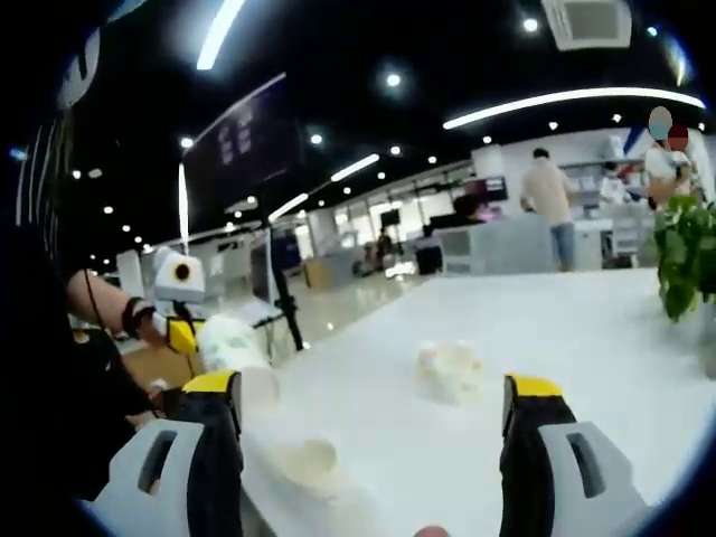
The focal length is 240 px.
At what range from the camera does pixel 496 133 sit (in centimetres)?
395.2

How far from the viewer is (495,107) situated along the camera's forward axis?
7.914ft

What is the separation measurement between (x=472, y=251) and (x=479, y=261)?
0.066 meters

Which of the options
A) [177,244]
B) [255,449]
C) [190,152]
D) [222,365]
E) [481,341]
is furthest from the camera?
[177,244]

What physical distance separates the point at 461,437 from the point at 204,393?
13.74 inches

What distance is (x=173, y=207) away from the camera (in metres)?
3.659

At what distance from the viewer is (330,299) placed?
4.643 m

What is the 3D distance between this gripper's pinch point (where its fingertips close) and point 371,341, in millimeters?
583

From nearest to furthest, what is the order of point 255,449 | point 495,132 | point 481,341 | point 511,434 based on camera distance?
point 511,434 < point 255,449 < point 481,341 < point 495,132

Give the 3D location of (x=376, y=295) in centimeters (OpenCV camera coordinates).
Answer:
(11.1, 41.0, 422.0)

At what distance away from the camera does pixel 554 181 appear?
172.8cm

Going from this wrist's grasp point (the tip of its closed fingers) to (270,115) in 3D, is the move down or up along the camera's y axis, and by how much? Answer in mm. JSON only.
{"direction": "up", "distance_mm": 501}

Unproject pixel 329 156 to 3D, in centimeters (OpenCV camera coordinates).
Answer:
(-80.9, -231.9, 428.0)

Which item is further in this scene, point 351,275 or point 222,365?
point 351,275

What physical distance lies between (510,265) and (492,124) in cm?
423.3

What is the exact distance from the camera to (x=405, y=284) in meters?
4.506

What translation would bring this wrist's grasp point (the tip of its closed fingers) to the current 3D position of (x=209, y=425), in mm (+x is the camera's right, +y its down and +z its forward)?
(-67, -2, -72)

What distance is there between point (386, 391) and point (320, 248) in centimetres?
535.0

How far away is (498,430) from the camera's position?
0.260 m

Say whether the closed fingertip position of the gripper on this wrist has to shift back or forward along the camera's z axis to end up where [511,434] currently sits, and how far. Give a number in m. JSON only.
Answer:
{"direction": "back", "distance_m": 0.064}

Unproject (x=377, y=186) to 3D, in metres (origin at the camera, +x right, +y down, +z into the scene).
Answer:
(0.181, -2.133, 5.600)

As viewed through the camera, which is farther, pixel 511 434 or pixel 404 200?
pixel 404 200

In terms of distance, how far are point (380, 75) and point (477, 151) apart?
3171 millimetres

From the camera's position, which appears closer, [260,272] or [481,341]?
[481,341]

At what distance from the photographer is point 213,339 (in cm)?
16.9

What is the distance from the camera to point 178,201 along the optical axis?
3.571 m

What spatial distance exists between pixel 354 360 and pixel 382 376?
119mm
